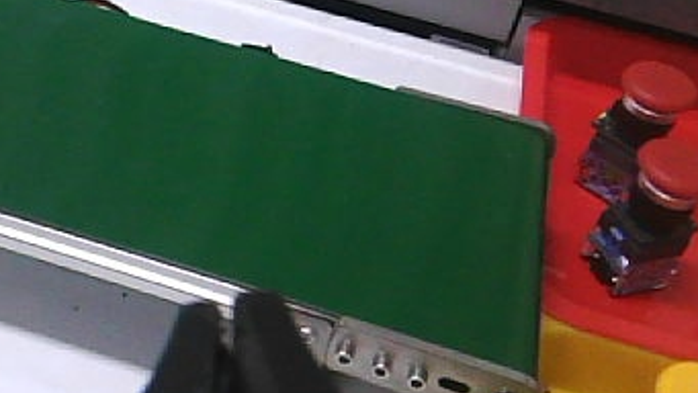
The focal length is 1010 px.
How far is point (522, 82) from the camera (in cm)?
59.0
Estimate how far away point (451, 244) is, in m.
0.42
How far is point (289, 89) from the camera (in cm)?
48.8
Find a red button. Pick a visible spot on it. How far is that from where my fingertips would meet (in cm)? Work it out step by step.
Where the fingertips would meet: pixel (249, 377), depth ≈ 11.7 cm
Red button: pixel (653, 84), depth ≈ 51.5 cm
Ahead = object depth - fingertip depth = 51.5 - 11.7 = 39.8 cm
Right of the fingertips ≈ 21.6 cm
Down from the fingertips ≈ -4.0 cm
Straight-line distance = √(ahead² + right² + down²) = √(39.8² + 21.6² + (-4.0)²) = 45.5 cm
